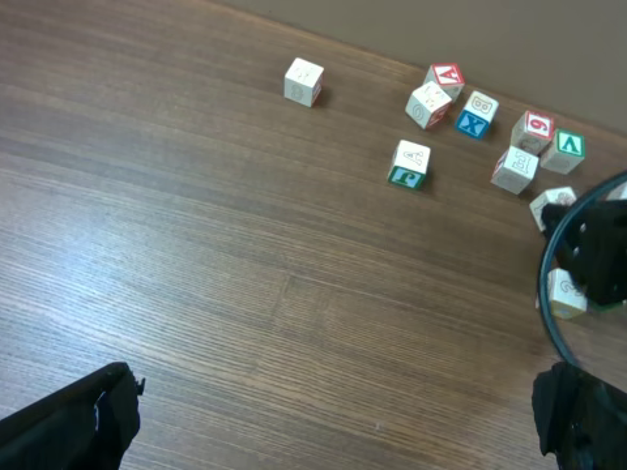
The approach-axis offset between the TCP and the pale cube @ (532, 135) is 36 centimeters.
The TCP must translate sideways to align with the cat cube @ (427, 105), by 8 centimeters right.
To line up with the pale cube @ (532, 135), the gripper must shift right.
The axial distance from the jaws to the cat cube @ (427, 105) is 37 centimeters.
